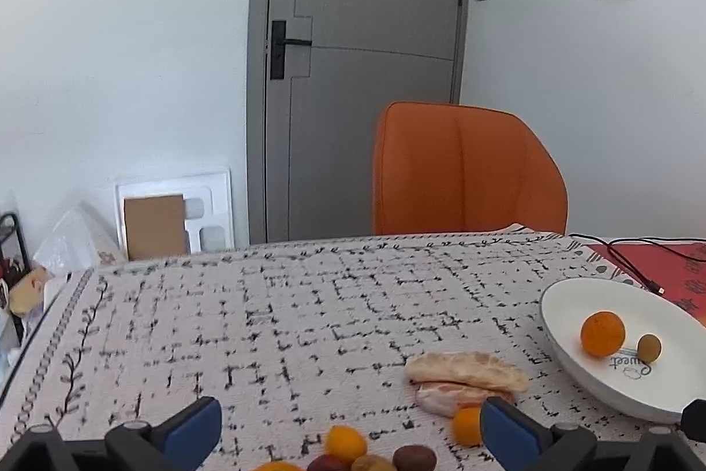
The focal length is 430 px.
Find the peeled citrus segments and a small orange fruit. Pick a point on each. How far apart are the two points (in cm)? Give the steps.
Peeled citrus segments: pixel (464, 381), depth ≈ 29.3 cm
Small orange fruit: pixel (346, 443), depth ≈ 23.9 cm
Difference across the image ≈ 8.6 cm
Depth difference = 29.3 - 23.9 = 5.4 cm
Total distance = √(difference across the image² + depth difference²) = √(8.6² + 5.4²) = 10.2 cm
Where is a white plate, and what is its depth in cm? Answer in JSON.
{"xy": [566, 313], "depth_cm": 36.7}
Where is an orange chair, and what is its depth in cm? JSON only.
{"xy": [467, 169], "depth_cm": 85.0}
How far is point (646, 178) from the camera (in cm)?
89.0
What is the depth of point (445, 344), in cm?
35.2
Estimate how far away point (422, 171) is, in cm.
76.7
